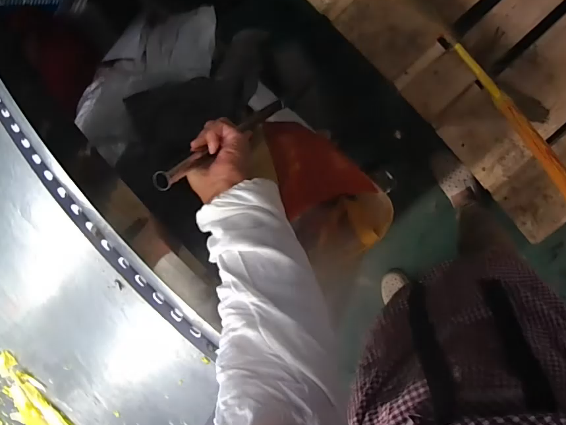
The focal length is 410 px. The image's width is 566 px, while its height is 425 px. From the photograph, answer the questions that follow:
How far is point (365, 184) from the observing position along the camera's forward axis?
54.4cm

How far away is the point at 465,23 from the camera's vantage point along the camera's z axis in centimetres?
72.1

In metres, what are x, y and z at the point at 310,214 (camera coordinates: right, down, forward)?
(0.048, 0.003, 0.714)

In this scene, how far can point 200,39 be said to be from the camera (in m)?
0.76

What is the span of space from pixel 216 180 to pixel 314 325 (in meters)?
0.18

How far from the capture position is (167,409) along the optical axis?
0.53 meters

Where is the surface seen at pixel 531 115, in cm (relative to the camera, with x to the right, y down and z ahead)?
(54.4, -20.6, 75.3)

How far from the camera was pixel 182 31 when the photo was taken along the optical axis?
2.509ft

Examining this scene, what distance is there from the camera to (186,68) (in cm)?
76.1

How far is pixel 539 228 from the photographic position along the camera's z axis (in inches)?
33.42

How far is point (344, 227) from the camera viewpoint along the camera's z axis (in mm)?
640

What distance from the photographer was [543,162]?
1.392 ft

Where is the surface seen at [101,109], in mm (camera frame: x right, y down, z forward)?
(-361, -190, 721)
